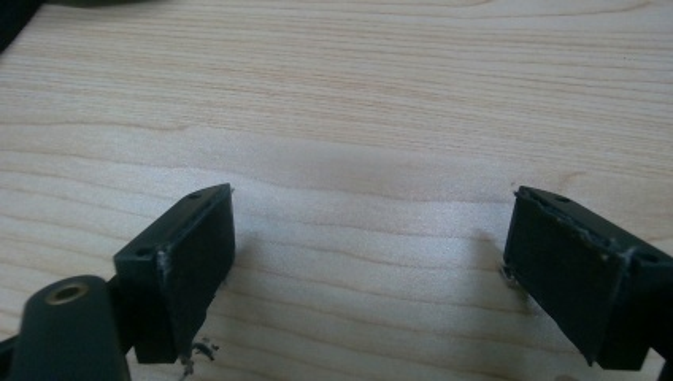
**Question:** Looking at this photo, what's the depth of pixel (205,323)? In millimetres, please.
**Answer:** around 93 millimetres

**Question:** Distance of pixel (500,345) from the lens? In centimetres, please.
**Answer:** around 9.1 centimetres

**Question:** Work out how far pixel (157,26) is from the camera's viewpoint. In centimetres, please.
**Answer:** around 15.1 centimetres

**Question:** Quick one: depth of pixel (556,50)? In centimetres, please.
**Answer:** around 14.5 centimetres

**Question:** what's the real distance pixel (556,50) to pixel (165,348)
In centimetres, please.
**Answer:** around 17.4 centimetres

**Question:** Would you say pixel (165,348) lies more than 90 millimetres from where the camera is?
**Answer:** no

